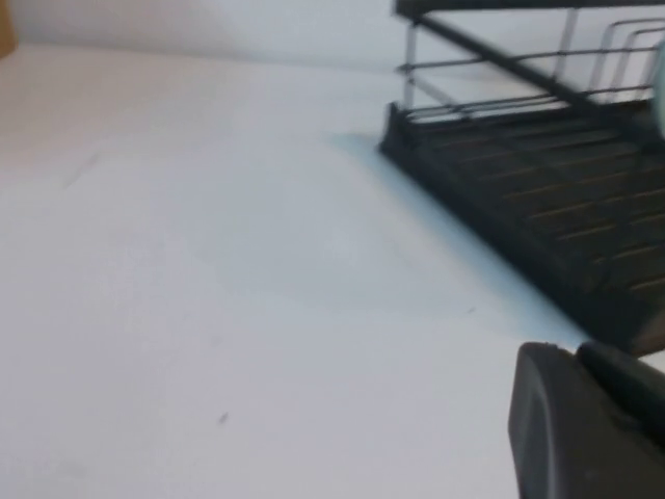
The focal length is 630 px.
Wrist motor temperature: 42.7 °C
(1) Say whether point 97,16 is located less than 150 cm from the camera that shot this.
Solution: yes
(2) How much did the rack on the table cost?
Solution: I can't tell what the rack cost from this photo.
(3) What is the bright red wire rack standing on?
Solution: The rack is black, not red; it's on a white surface.
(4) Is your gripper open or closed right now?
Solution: I can't tell from this view.
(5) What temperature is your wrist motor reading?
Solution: My wrist motor is reading 42.7 °C.
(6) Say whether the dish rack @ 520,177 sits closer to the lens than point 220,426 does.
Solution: no
